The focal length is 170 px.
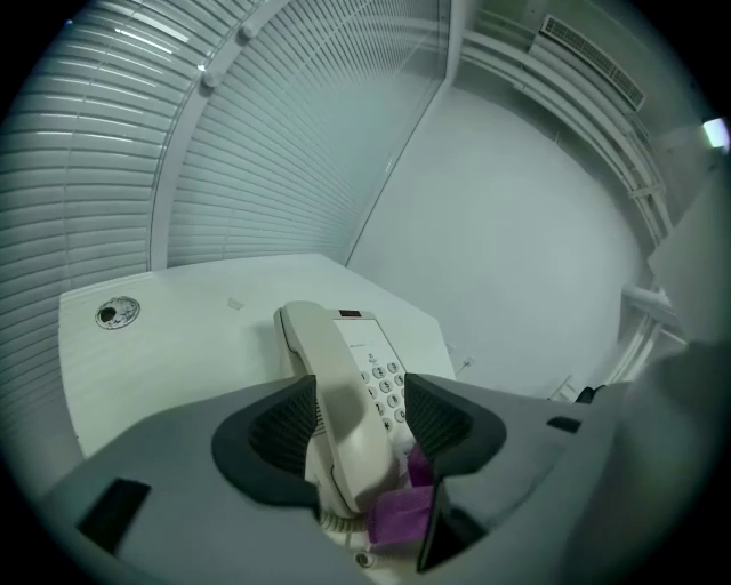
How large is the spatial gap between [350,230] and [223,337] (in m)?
0.954

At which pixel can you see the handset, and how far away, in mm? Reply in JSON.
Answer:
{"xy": [339, 405], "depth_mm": 116}

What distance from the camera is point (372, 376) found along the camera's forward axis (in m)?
0.189

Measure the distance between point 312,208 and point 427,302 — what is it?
1041mm

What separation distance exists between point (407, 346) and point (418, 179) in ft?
3.735

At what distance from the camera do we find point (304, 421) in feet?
0.255

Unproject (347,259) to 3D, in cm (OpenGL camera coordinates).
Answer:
(-13.6, 23.2, -126.5)

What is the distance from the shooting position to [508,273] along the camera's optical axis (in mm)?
1115

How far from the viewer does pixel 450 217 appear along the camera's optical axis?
3.551 feet

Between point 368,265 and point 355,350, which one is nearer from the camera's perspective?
point 355,350

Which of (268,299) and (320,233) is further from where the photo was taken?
(320,233)

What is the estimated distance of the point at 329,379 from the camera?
12.7cm

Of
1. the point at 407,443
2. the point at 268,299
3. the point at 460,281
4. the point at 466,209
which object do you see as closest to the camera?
the point at 407,443

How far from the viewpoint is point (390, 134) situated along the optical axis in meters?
0.749

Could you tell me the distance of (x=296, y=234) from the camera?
1.975ft

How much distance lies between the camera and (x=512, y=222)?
1007 mm

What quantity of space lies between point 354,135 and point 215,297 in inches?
28.20

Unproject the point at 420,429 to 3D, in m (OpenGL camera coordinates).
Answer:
(0.029, -0.074, -0.076)
